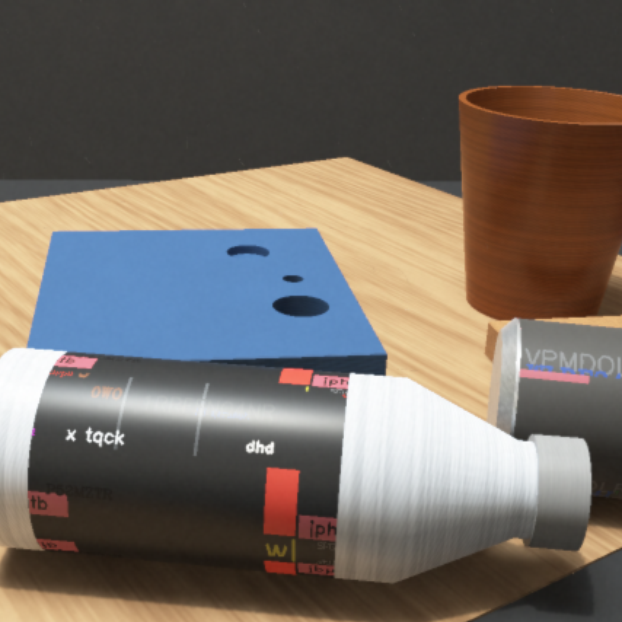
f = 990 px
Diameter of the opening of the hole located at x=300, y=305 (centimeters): 2.1
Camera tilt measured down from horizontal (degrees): 22
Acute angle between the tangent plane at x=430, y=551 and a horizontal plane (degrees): 75
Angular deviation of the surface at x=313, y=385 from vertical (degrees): 87
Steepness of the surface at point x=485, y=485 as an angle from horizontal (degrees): 61
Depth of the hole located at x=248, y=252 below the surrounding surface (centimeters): 0.4
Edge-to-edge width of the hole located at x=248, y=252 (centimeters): 1.8
